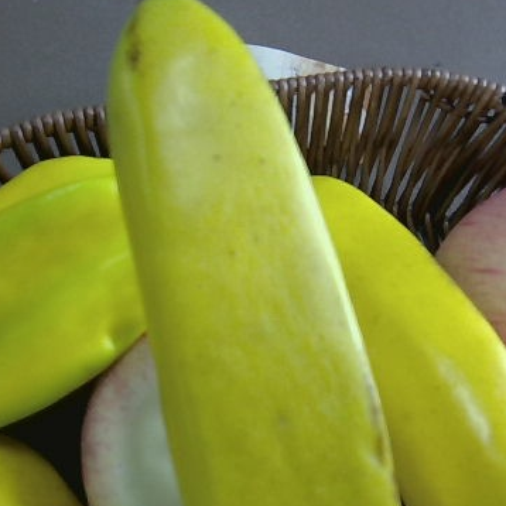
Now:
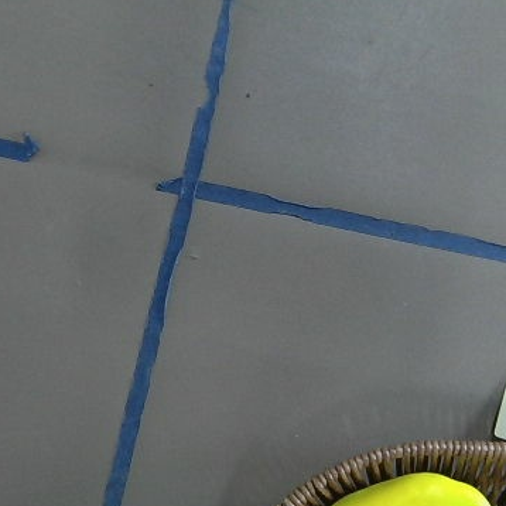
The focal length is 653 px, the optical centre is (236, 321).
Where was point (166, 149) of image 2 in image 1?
out of view
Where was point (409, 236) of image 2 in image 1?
out of view
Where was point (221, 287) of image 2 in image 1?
out of view
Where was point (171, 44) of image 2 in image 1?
out of view
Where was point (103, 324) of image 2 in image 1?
out of view
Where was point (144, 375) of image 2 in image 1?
out of view
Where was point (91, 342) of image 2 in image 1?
out of view
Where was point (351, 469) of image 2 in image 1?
out of view
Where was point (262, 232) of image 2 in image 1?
out of view
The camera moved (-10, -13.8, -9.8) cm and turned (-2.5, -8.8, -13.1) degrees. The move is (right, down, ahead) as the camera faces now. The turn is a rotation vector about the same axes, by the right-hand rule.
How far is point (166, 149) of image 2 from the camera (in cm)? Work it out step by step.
Same point in image 1: out of view, so can't triangulate
Estimated depth ≈ 36.2 cm
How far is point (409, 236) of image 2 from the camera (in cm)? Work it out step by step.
Same point in image 1: out of view, so can't triangulate
Estimated depth ≈ 35.5 cm
